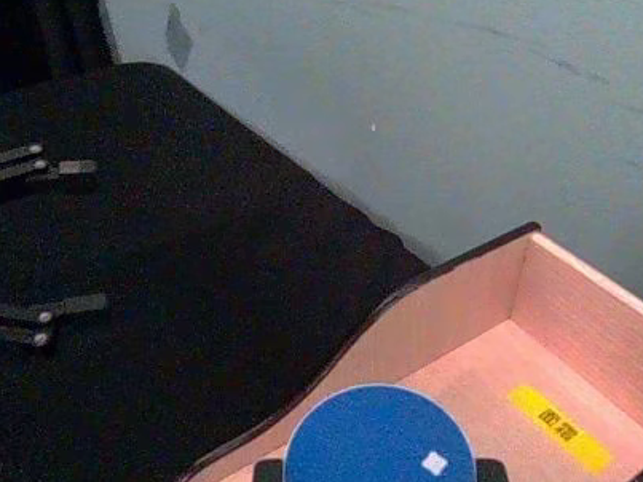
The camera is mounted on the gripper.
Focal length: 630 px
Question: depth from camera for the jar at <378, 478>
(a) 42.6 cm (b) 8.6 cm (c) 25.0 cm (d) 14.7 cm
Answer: d

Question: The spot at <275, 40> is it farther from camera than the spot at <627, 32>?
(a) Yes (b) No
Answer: a

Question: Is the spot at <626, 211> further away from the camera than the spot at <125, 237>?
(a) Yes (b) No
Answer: b

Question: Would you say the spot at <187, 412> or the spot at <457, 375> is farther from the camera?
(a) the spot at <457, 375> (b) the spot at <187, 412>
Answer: b

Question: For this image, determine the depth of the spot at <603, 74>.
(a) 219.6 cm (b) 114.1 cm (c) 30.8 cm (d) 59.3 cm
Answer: c

